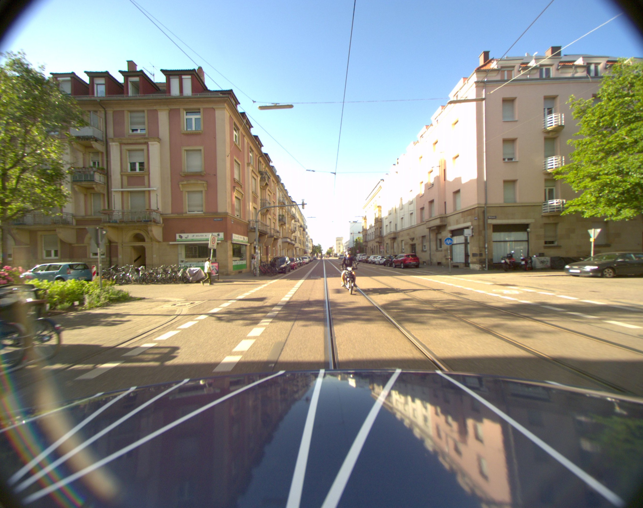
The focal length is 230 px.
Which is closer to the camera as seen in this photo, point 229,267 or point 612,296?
point 612,296

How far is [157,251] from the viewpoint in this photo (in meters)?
17.9

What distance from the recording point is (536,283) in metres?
11.1

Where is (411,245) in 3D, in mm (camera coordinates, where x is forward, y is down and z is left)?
(32359, -1579, -12703)

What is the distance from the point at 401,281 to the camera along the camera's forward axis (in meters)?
13.1

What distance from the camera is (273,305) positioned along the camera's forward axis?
7.75 m

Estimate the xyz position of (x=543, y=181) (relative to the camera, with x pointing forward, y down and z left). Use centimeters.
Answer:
(1769, -587, -1725)

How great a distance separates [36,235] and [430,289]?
2874 cm

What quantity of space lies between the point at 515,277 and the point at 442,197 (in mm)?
10789

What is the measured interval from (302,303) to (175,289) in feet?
29.7

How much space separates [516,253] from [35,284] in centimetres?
2793

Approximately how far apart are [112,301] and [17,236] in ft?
58.4

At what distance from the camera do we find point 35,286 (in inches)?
324

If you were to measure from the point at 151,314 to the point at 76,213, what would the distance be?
18.6m

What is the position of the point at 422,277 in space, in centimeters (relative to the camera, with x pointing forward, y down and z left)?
(1495, 139, -661)

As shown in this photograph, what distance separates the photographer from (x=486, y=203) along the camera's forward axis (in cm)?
1776

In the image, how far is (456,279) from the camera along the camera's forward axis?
1319cm

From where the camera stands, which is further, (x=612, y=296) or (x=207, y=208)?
(x=207, y=208)

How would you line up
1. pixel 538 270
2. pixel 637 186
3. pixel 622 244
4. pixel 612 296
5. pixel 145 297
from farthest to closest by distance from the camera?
1. pixel 622 244
2. pixel 538 270
3. pixel 637 186
4. pixel 145 297
5. pixel 612 296

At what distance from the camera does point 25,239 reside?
17.6 m

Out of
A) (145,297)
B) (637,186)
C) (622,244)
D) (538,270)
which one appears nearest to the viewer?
(145,297)

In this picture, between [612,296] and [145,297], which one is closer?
[612,296]

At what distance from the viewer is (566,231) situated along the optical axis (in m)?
17.8
